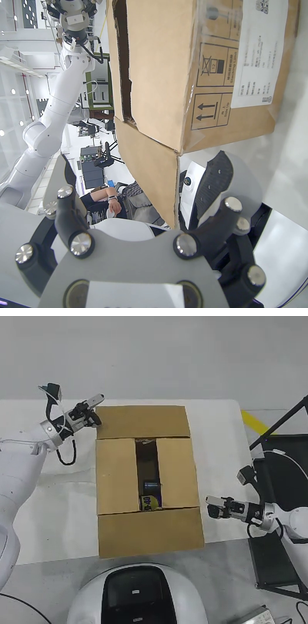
- In this image, is the screws seen at (81, 243) over 11 centimetres away from the camera?
= No
- In this image, is the spot at (206, 64) over 23 centimetres away from the camera?
= No
- In this image, is the spot at (163, 110) over 20 centimetres away from the camera?
= No
- In this image, is the spot at (237, 107) over 20 centimetres away from the camera?
= No
- In this image, is the spot at (5, 246) over 10 centimetres away from the camera?
= Yes
- In this image, is the spot at (115, 222) over 90 centimetres away from the camera?
= No
- distance from the spot at (108, 206) to the spot at (33, 112) in cm? Number only.
= 654.7
